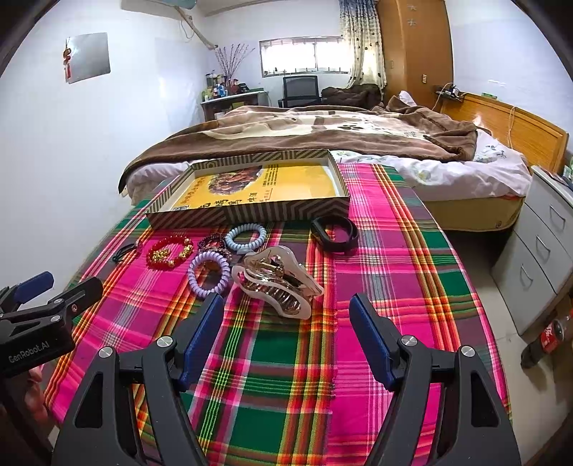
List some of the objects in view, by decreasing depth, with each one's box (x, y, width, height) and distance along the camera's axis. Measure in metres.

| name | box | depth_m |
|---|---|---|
| black office chair | [279, 75, 42, 33] | 2.244 |
| brown blanket | [321, 84, 61, 26] | 1.967 |
| brown blanket | [119, 97, 358, 95] | 1.077 |
| striped cardboard tray | [146, 149, 204, 81] | 0.311 |
| black wristband | [112, 242, 26, 22] | 0.279 |
| black wristband | [311, 215, 47, 37] | 0.271 |
| red bead bracelet | [146, 235, 47, 35] | 0.270 |
| purple coil hair tie | [188, 251, 42, 48] | 0.236 |
| hair claw clip | [232, 246, 92, 73] | 0.189 |

